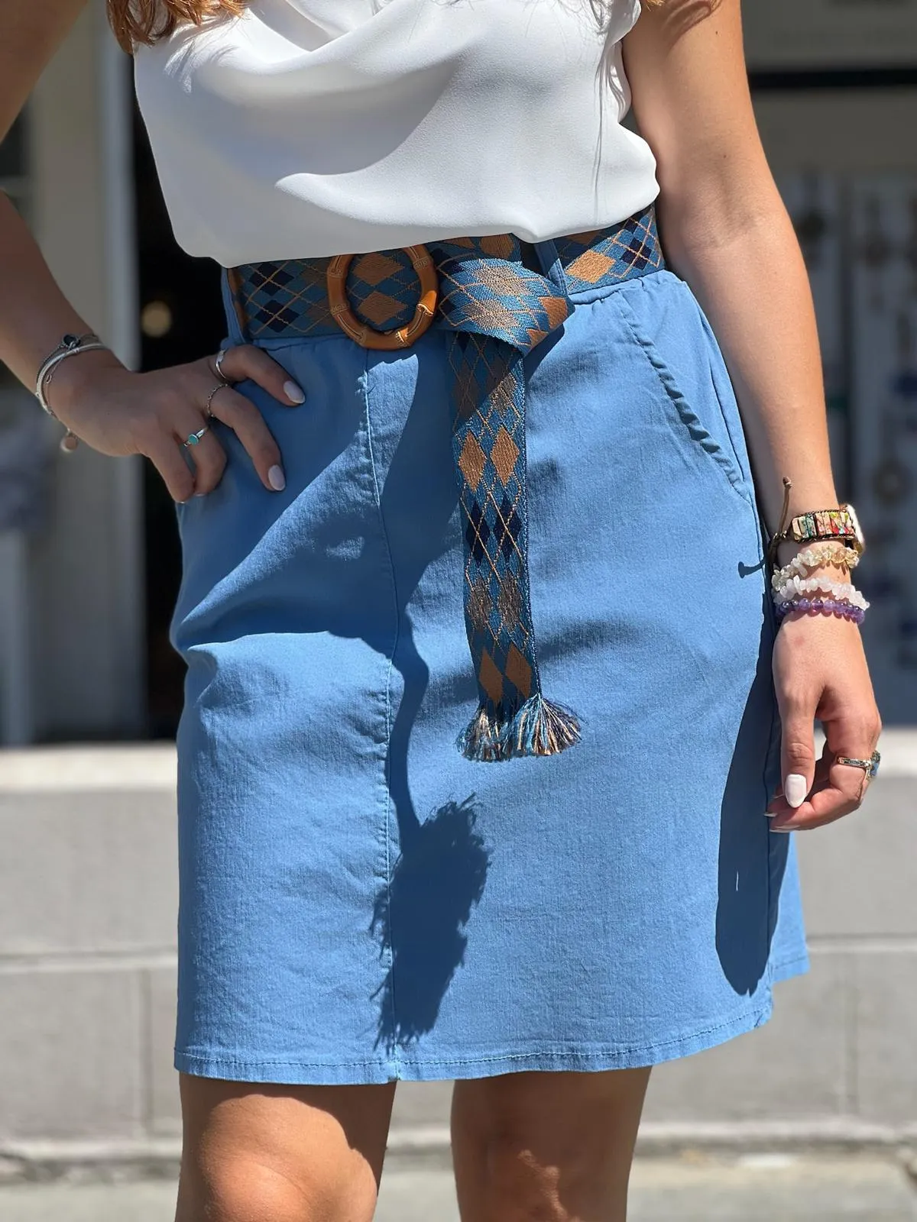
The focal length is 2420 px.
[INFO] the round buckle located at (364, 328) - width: 7 cm
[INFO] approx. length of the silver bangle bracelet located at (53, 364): 8 cm
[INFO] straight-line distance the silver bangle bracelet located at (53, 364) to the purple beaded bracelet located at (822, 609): 56 cm
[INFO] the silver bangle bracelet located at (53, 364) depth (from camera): 170 cm
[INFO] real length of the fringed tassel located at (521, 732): 8 cm
